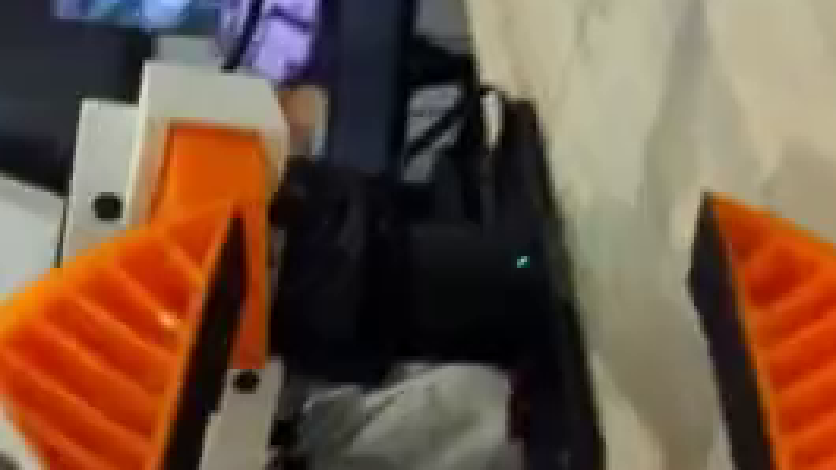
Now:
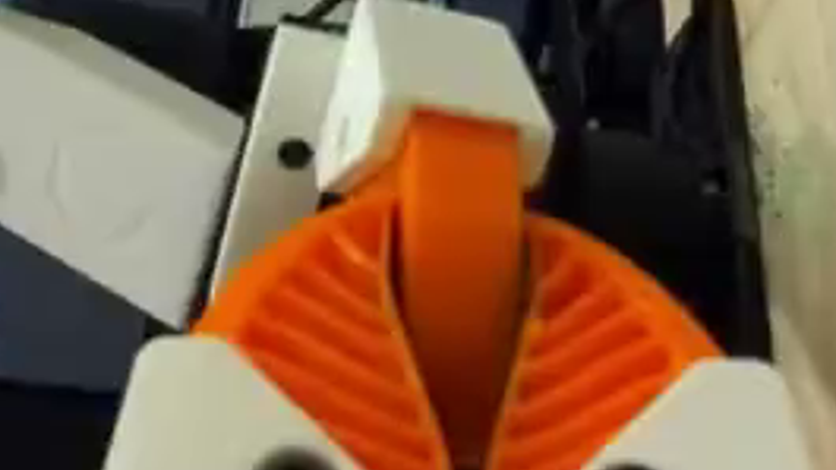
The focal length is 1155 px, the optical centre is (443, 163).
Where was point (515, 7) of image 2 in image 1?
[377, 161]
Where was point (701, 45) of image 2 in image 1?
[513, 144]
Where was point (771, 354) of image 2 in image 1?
[591, 395]
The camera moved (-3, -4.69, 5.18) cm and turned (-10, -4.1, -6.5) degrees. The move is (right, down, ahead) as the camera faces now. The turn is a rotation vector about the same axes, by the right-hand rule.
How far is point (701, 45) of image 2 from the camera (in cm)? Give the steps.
Match in image 1: (513, 144)
Lens distortion: small
With the camera's turn undone = (513, 144) rotated by (10, 4.1, 6.5) degrees = (612, -48)
Parallax in y = -48 - 45 = -93 px
Pixels from centre = -48 - 163 = -211 px
Depth = (focal length * move down - pixels from centre * move ahead) / parallax = (1155 * (-4.69) - (-211) * 5.18) / (-93) = (-5416.95 - (-1092.98)) / (-93) = -4323.97 / (-93) = 46.5 cm
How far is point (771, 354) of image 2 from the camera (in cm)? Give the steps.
Match in image 1: (591, 395)
Lens distortion: small
With the camera's turn undone = (591, 395) rotated by (10, 4.1, 6.5) degrees = (656, 212)
Parallax in y = 212 - 354 = -142 px
Pixels from centre = 212 - 163 = 49 px
Depth = (focal length * move down - pixels from centre * move ahead) / parallax = (1155 * (-4.69) - 49 * 5.18) / (-142) = (-5416.95 - 253.82) / (-142) = -5670.77 / (-142) = 39.9 cm
